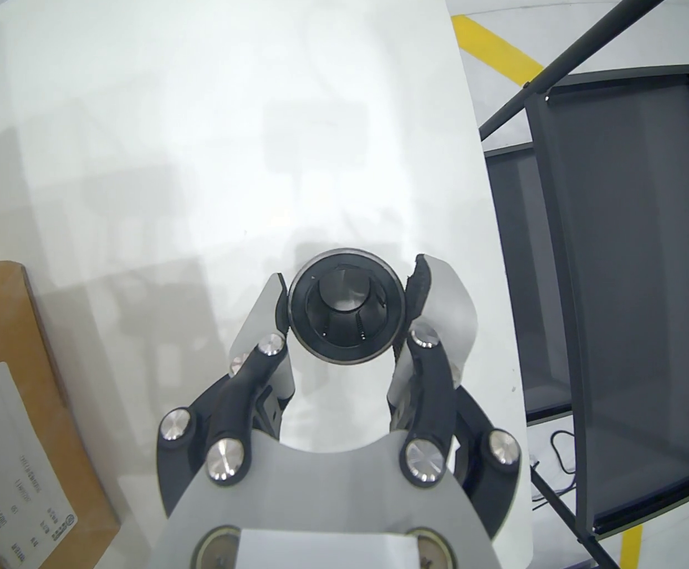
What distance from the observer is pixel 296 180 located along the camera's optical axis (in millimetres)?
170

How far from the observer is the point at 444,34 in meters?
0.16

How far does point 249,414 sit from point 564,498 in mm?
1403

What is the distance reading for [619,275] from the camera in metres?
0.40

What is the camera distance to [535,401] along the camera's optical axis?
79.8 cm

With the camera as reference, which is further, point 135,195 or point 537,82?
point 537,82

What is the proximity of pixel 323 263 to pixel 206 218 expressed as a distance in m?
0.11

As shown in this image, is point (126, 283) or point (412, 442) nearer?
point (412, 442)

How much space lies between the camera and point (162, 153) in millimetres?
163

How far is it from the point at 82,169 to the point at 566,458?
1375 mm

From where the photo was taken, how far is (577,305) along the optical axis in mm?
403

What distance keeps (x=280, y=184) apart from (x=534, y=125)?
44.2 centimetres

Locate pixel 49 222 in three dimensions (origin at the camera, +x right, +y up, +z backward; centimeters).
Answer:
(-20.9, 4.3, -16.5)

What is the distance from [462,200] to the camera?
17.8cm

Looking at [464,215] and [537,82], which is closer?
[464,215]

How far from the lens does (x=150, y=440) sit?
0.629ft

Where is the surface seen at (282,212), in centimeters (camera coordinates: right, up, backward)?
(-4.3, 4.8, -17.3)
